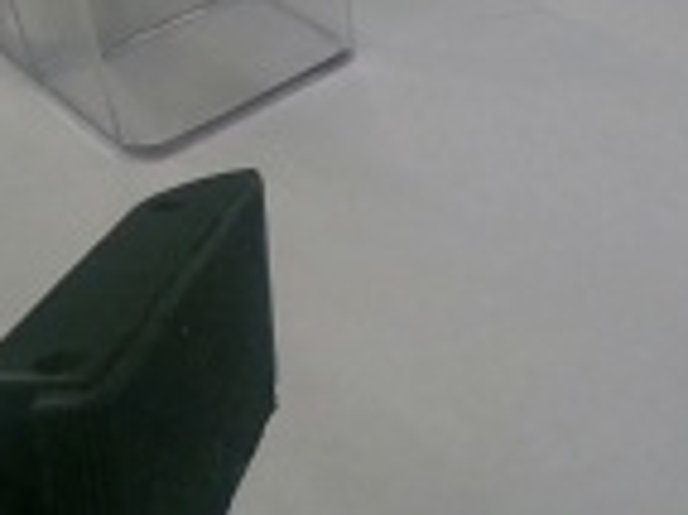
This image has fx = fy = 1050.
- How far is the point at (675,117) from me, looking through this camera in centimetres?
- About 21.7cm.
- Let me know the depth of the point at (392,55). Give it in centimetres.
- About 24.4cm.
- Tell me the distance between the point at (675,117) and the point at (392,55). Give it in centimetres.
- About 6.8cm.
- What's the range from the camera to the point at (574,512) in centimetres?
- About 15.3cm.
- How much distance lies between the point at (574,512) and the point at (608,166), point to point in centimetres?
- About 8.1cm.
- How far does the camera sit from the point at (108,435) in centimetres?
- About 6.5cm.
- Tell me the distance from the camera to the point at (608,166). Give it in centimetres.
- About 20.8cm.
